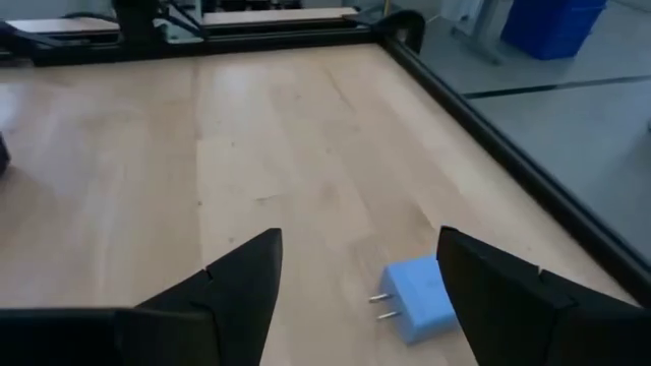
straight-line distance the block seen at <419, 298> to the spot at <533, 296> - 152 mm
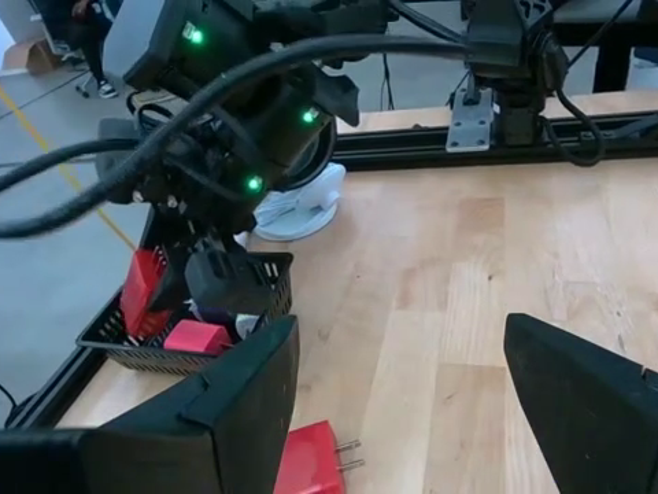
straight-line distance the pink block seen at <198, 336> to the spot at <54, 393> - 134 mm
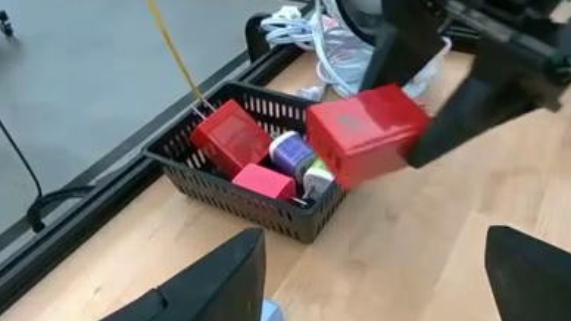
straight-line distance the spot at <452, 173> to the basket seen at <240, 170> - 174 mm
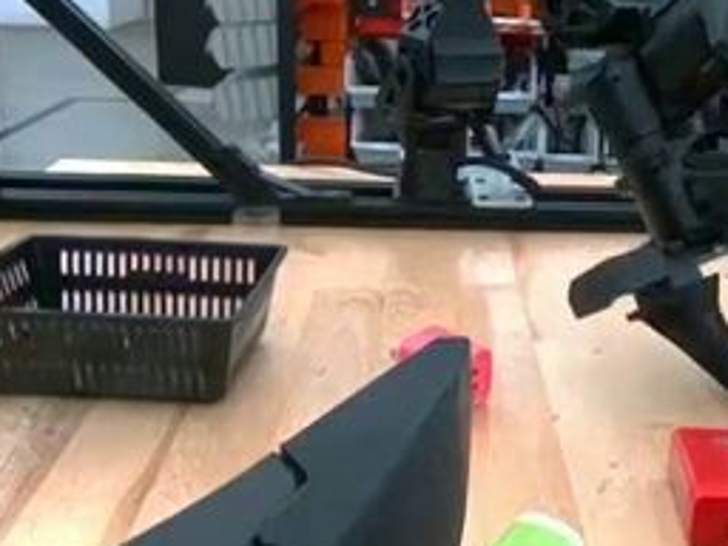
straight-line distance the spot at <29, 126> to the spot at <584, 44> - 3667 mm
